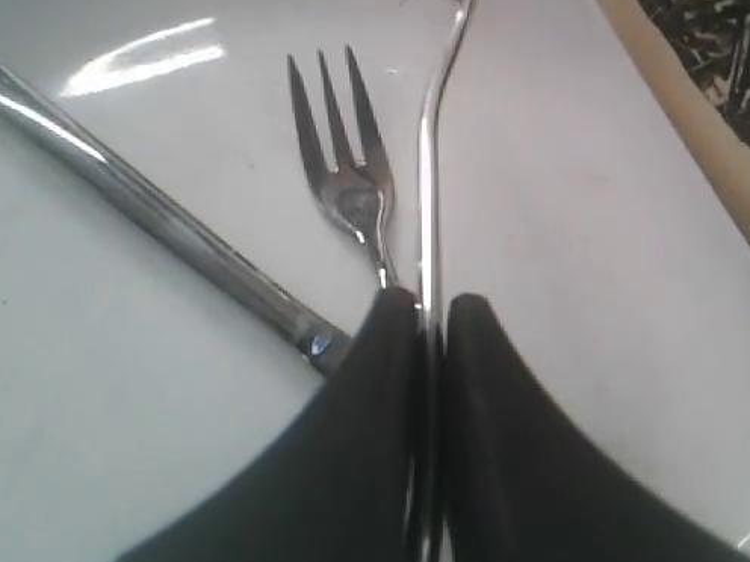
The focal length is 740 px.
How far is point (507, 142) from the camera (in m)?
0.222
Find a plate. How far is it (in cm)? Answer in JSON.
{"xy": [123, 390], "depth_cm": 17.3}
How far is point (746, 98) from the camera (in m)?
0.203
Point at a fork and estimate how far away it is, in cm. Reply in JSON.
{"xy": [354, 194], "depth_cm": 20.1}
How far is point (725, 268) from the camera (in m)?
0.222
